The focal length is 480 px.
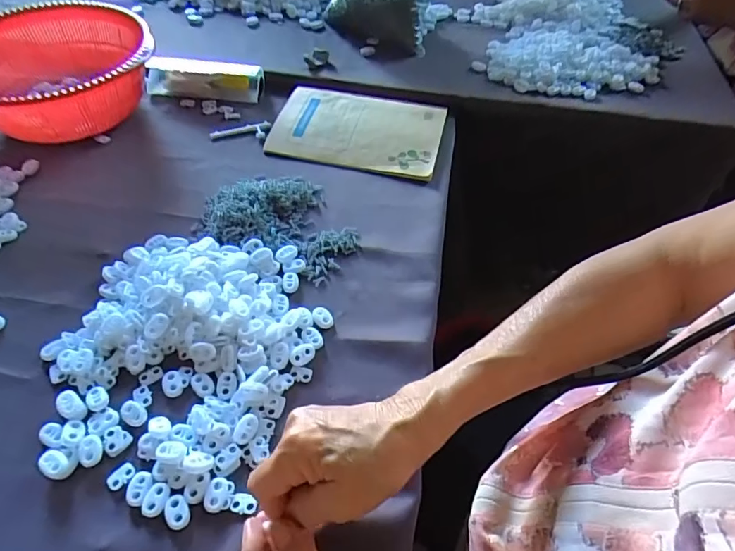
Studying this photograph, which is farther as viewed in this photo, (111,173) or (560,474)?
(111,173)

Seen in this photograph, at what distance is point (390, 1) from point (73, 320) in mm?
607

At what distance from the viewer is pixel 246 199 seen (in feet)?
1.662

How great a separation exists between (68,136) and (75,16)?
0.193 m

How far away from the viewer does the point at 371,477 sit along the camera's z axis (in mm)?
277

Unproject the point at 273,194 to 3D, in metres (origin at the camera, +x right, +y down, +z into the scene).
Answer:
(-0.103, -0.089, 0.526)

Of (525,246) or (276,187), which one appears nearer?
(276,187)

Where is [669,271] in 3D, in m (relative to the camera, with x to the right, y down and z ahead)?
(0.200, -0.003, 0.316)

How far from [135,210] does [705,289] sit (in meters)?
0.522

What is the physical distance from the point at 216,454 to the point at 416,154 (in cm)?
40.1

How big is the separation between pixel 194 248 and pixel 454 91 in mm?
421

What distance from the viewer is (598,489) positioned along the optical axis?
0.882ft

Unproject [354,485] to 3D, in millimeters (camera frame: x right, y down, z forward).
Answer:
(-7, 120, 274)

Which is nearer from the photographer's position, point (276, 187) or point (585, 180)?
point (276, 187)

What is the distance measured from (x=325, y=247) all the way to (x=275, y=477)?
0.255 meters

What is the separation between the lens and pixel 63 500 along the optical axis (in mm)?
337

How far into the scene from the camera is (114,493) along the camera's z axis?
0.341 metres

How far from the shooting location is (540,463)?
0.331m

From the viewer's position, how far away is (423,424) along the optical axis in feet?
0.952

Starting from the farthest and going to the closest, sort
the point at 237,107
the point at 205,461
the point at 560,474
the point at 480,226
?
the point at 480,226 > the point at 237,107 > the point at 205,461 > the point at 560,474

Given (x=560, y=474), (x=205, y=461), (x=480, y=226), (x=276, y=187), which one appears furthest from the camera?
(x=480, y=226)

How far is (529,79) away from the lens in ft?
2.229

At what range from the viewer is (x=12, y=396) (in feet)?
1.267
